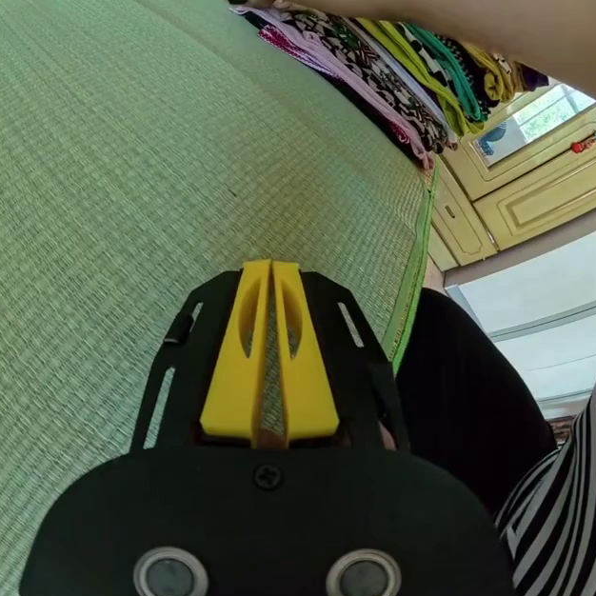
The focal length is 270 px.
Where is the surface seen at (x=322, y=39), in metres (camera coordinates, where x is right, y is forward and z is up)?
(0.063, 0.359, 0.486)

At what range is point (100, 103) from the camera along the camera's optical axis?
0.161 m

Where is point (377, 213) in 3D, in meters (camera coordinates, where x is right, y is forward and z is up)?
(0.114, 0.357, 0.116)

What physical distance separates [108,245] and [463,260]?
2.077m

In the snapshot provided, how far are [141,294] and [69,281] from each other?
0.052 m

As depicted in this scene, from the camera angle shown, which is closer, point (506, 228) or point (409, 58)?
point (409, 58)

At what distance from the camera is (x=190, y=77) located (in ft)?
0.755

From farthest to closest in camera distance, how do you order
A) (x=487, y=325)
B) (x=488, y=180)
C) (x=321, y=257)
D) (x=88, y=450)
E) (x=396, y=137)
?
(x=487, y=325)
(x=488, y=180)
(x=396, y=137)
(x=321, y=257)
(x=88, y=450)

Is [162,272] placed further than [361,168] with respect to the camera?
No

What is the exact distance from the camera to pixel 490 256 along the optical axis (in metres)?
1.602

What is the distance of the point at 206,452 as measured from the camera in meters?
0.053

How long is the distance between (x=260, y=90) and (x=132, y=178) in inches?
9.62

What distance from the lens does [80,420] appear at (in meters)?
0.122

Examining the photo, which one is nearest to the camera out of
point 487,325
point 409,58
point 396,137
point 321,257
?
point 321,257

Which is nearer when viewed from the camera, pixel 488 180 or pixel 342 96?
pixel 342 96

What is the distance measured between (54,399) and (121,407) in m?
0.045

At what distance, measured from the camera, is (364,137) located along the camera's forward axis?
416mm

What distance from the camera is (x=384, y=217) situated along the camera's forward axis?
0.365m

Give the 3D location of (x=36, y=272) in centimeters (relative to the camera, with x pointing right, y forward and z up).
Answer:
(-17.2, 12.2, 1.3)

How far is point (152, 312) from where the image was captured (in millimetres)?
164

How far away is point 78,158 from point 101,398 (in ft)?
0.604

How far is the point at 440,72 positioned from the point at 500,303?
1.890m

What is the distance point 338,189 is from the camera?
1.049ft
